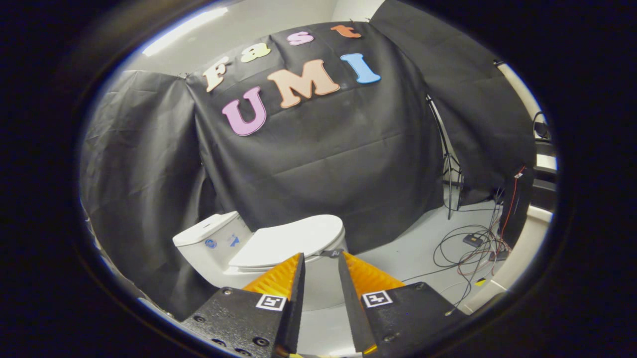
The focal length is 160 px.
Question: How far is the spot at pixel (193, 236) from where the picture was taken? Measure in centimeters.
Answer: 40.1

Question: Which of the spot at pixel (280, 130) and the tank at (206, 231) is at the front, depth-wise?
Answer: tank at (206, 231)

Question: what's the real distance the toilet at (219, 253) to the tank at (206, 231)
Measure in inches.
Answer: 4.1

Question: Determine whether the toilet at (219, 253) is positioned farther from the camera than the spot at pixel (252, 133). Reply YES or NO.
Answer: NO

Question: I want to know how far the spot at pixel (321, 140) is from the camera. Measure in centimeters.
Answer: 77.8

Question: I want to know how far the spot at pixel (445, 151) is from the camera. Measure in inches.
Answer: 32.2

